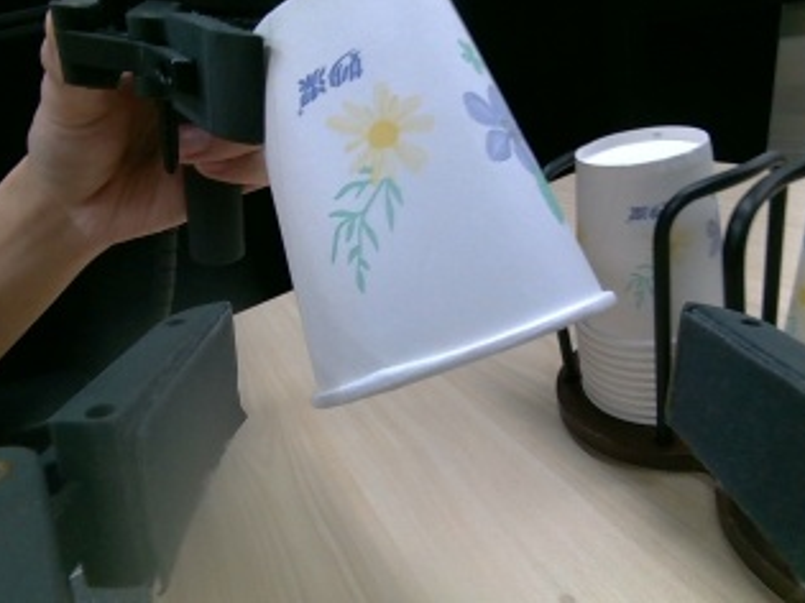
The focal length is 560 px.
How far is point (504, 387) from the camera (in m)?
0.333
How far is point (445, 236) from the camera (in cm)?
10.6
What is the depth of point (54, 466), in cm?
6.4
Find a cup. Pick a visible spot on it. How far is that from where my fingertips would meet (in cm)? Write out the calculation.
Where the fingertips would meet: pixel (446, 338), depth ≈ 11.2 cm
Cup: pixel (438, 264), depth ≈ 10.6 cm
Forward = object depth − fingertip depth = 10.6 − 11.2 = -0.6 cm
Right of the fingertips ≈ -0.2 cm
Down from the fingertips ≈ -1.5 cm
Straight-line distance = √(forward² + right² + down²) = √((-0.6)² + (-0.2)² + (-1.5)²) = 1.6 cm
